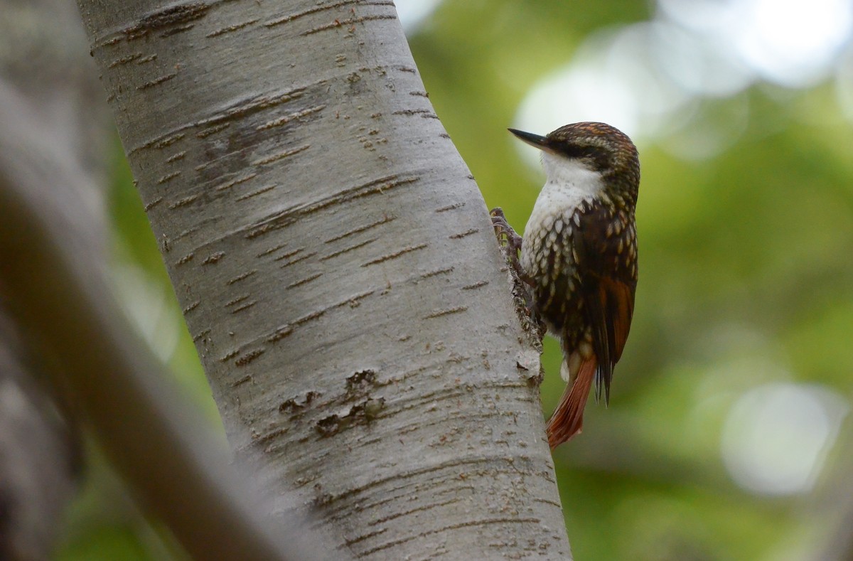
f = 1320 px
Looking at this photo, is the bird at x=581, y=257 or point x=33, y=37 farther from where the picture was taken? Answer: point x=33, y=37
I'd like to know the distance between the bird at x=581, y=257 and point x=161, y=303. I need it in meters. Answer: 0.261 meters
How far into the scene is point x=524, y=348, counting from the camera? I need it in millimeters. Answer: 368 millimeters
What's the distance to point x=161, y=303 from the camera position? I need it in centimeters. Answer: 70.0 centimeters
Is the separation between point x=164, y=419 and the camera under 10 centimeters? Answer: no
